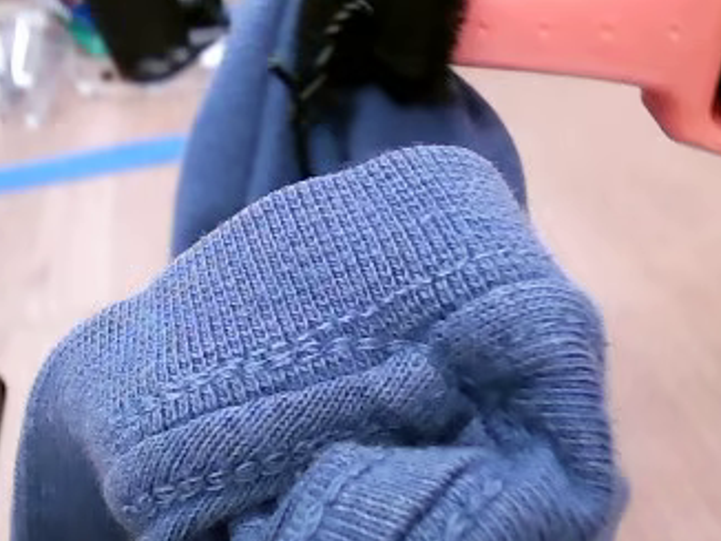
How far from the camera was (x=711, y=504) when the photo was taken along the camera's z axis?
0.451 meters

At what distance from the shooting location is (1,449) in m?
0.511

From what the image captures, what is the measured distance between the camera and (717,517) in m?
0.444

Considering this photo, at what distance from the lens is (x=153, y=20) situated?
2.996 ft

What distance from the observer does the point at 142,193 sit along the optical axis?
2.446 feet

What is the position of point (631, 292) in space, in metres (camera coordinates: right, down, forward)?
(0.208, 0.017, 0.593)

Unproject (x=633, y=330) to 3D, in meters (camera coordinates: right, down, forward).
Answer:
(0.199, 0.044, 0.563)

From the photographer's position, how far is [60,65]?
0.969m

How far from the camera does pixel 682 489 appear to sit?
0.461 metres

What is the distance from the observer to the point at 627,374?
53.2 cm

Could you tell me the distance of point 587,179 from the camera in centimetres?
71.1

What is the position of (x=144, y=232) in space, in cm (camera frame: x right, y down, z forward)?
(-19.6, -3.4, 69.5)
